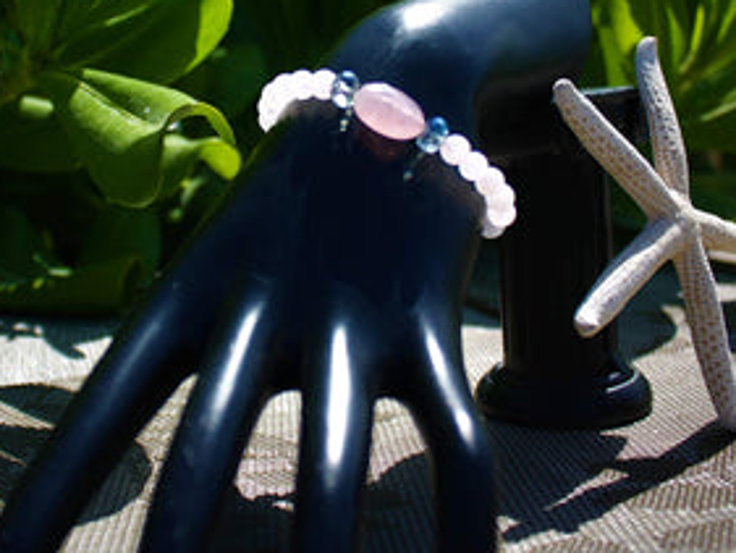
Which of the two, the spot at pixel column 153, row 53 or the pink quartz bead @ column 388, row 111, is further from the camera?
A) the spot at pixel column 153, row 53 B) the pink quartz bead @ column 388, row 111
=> A)
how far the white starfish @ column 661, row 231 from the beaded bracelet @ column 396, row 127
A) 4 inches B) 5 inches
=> A)
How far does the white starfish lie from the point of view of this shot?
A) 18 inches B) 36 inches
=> A)
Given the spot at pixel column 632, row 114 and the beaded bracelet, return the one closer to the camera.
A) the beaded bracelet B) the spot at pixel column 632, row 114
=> A)
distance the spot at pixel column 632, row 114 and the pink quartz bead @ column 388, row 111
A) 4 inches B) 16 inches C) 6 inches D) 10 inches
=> A)
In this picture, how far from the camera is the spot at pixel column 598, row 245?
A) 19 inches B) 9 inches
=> A)
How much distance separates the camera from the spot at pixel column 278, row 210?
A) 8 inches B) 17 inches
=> B)
